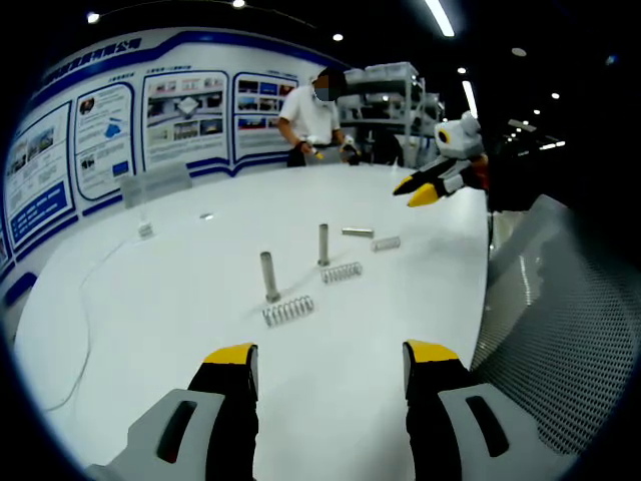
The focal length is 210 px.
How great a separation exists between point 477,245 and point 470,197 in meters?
0.579

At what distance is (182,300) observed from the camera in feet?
0.712

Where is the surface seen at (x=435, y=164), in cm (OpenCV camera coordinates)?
(19.6, -14.6, 32.6)

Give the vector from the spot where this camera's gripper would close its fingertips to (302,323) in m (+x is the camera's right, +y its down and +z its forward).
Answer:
(-0.027, 0.019, 0.088)

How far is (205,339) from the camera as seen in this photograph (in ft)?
0.567

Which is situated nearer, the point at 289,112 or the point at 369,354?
the point at 369,354

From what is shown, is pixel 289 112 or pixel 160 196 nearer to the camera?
pixel 160 196

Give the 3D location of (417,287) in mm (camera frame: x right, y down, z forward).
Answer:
(118, 53, 254)

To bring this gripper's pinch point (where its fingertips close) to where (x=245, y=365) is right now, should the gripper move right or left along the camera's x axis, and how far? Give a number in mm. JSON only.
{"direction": "left", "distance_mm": 39}

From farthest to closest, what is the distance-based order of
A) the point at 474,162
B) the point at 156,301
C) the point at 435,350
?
the point at 474,162 → the point at 156,301 → the point at 435,350

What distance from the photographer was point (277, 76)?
6.391 ft

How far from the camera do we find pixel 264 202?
584 millimetres

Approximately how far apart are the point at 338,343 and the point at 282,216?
0.351 meters

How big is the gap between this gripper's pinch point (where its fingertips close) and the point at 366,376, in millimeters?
66

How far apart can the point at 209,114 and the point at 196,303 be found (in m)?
2.249

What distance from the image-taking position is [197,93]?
4.637ft

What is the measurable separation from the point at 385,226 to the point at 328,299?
0.247 metres

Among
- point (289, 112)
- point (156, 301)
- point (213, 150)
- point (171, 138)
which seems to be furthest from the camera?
point (213, 150)

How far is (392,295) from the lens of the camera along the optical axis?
242 millimetres

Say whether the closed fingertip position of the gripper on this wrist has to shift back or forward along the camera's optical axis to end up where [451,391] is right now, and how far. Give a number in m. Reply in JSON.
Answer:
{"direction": "back", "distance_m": 0.062}

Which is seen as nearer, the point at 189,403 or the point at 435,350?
the point at 189,403

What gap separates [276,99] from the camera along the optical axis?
2.104 m

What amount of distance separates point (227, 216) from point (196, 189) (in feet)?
1.737

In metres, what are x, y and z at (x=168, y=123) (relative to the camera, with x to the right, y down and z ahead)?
(-1.489, -1.160, 1.344)

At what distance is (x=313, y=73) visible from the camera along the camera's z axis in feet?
7.502

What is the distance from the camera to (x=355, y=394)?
135 mm

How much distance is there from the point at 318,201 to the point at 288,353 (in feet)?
1.532
